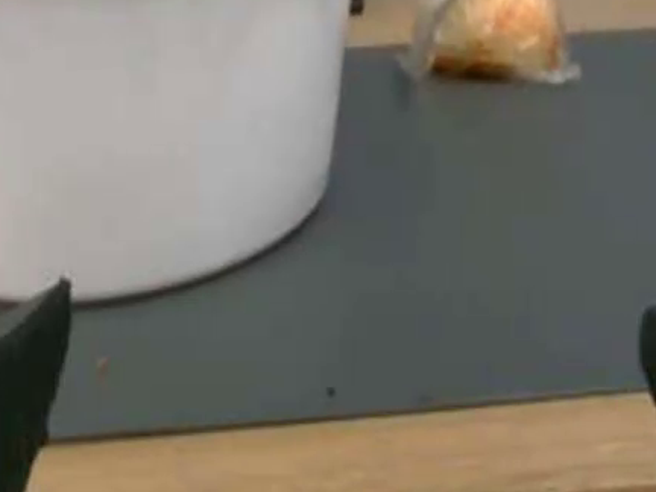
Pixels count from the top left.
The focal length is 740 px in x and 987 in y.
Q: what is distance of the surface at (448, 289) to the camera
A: It's 26.9 cm away.
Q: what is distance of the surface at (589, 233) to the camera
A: It's 29.8 cm away.
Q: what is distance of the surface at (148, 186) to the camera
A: It's 24.9 cm away.
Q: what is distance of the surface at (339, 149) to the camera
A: It's 37.8 cm away.
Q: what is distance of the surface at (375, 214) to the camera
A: It's 32.0 cm away.
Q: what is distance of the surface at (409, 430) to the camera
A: It's 21.5 cm away.
